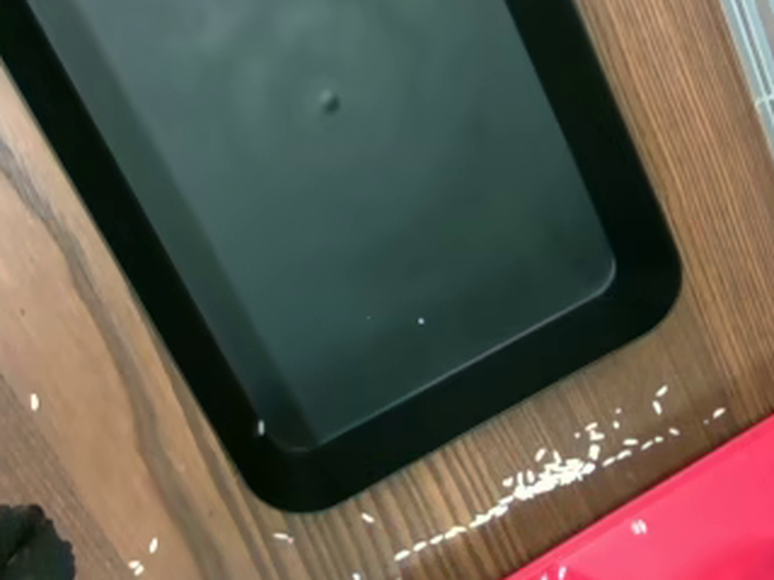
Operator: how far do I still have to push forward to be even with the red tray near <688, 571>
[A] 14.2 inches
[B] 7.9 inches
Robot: B
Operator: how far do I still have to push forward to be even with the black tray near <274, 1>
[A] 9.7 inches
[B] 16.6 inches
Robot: A
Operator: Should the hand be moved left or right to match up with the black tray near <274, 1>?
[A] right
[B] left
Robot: B
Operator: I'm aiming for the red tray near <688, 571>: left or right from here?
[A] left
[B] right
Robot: B
